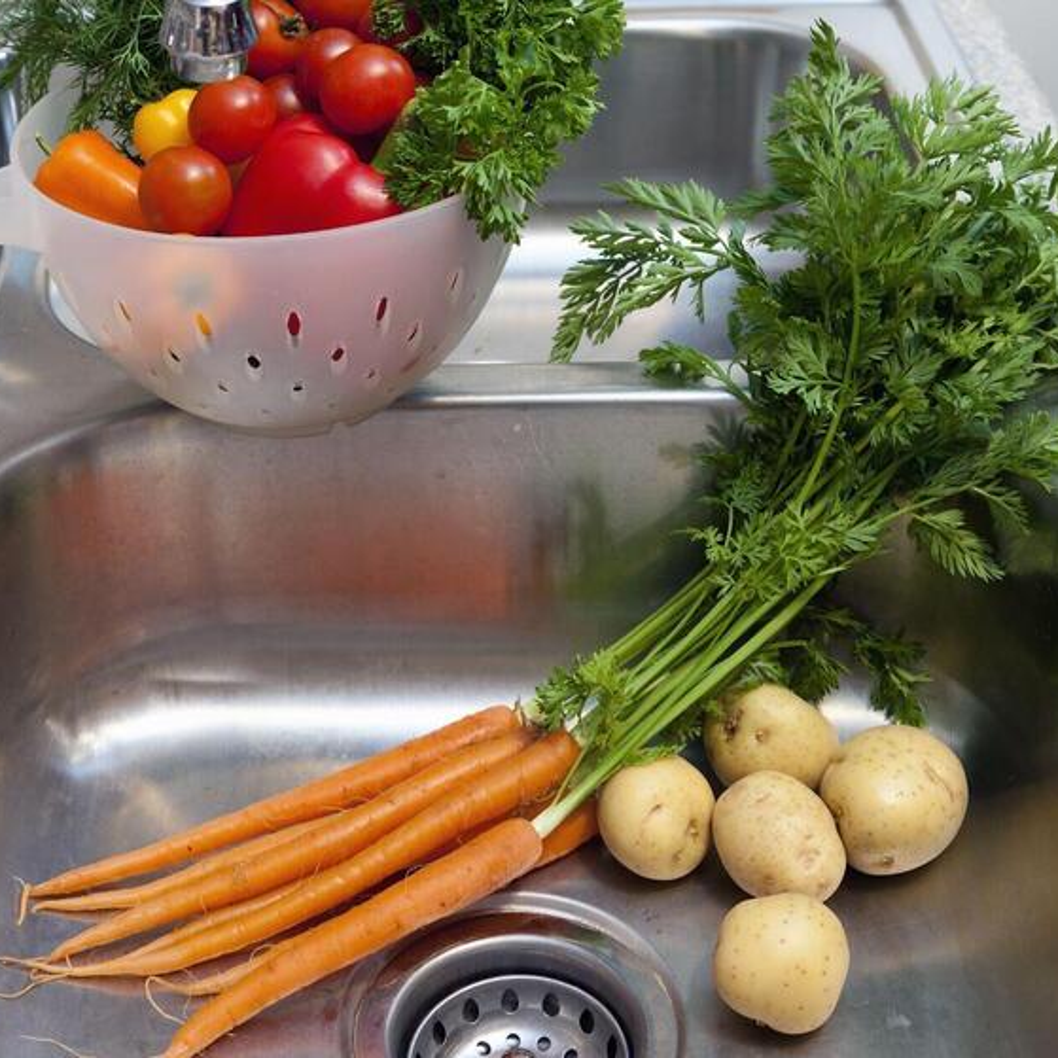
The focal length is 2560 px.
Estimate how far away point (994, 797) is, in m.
0.98
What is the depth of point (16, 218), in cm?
88.2
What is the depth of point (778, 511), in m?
0.99
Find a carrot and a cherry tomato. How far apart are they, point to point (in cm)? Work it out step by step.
Carrot: pixel (358, 865), depth ~ 95.0 cm
Cherry tomato: pixel (366, 89), depth ~ 87.7 cm
Difference in the image plane ~ 27.5 cm
Depth difference = 95.0 - 87.7 = 7.3 cm
Total distance = sqrt(difference in the image plane**2 + depth difference**2) = sqrt(27.5**2 + 7.3**2) = 28.5 cm
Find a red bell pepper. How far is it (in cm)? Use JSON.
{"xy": [307, 184], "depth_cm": 86.5}
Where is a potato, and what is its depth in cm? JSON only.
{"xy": [896, 797], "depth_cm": 93.7}
